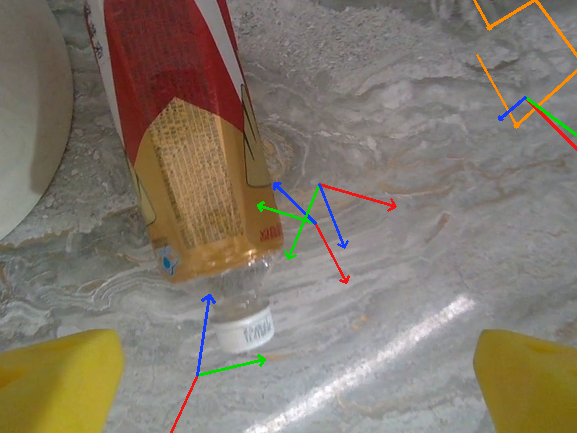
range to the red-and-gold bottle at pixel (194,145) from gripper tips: 10.1 centimeters.
